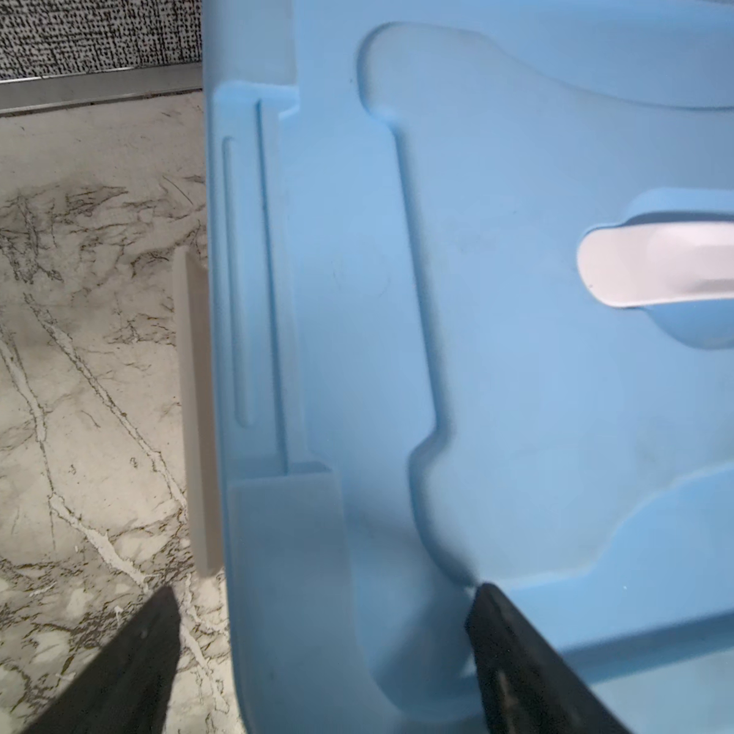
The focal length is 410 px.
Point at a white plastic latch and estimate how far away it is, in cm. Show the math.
Pixel: (677, 261)
Opposite edges: (714, 222), (717, 299)
Span in the image = √((717 − 714)² + (299 − 222)²) = 77 px
Physical span ≈ 2.7 cm
Distance = focal length × physical span / span in the image = 410 × 2.7 / 77 = 14.4 cm
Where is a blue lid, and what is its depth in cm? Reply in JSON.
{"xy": [469, 426], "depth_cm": 10.6}
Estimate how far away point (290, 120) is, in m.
0.114
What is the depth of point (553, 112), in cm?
13.8
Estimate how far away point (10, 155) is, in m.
0.271
